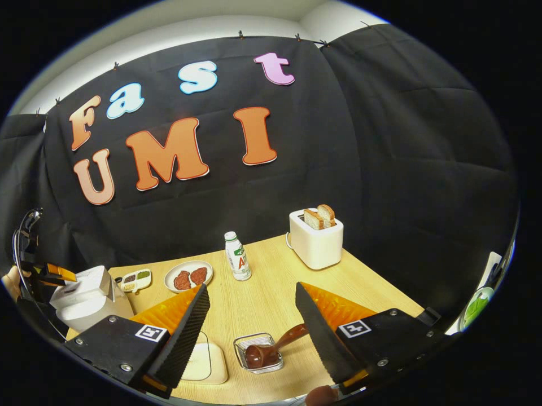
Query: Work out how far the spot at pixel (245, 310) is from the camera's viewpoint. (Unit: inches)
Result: 16.1
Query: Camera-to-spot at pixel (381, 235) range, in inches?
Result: 32.0
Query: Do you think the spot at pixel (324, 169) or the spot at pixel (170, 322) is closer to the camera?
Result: spot at pixel (170, 322)
